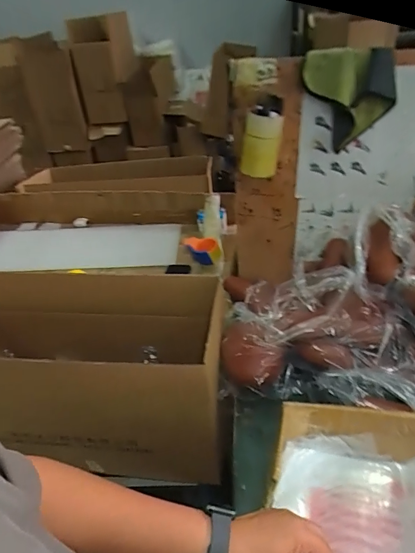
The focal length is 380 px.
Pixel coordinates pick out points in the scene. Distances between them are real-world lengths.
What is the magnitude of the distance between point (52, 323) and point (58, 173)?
0.803m

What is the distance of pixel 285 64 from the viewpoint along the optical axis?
0.811 m

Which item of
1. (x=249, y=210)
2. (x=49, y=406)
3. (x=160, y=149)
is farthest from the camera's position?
(x=160, y=149)

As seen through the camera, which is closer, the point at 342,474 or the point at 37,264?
the point at 342,474

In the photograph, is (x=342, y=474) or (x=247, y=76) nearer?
(x=342, y=474)

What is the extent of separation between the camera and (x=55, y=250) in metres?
1.471

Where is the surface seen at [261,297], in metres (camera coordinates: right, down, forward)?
(0.156, 0.061, 1.089)

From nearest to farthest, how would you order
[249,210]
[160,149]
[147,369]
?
[147,369]
[249,210]
[160,149]

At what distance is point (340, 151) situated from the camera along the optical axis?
0.894 m

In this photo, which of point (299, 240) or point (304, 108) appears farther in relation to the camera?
point (299, 240)

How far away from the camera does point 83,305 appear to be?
1.086 m

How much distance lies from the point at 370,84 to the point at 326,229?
1.177 feet

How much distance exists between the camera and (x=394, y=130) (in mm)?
867

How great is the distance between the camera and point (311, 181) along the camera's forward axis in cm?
94.6

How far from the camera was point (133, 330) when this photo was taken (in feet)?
3.698

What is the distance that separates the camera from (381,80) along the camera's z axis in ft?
2.528

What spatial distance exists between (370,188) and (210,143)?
1990 millimetres

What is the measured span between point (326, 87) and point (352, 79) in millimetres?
55

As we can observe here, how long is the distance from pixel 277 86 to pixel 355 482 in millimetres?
833

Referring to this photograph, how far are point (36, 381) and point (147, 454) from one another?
1.152 ft

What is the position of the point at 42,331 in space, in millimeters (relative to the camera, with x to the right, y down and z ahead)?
(-499, 166, 1136)

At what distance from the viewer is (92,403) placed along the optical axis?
882mm

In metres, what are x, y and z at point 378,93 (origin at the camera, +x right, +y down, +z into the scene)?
(0.361, -0.387, 0.792)
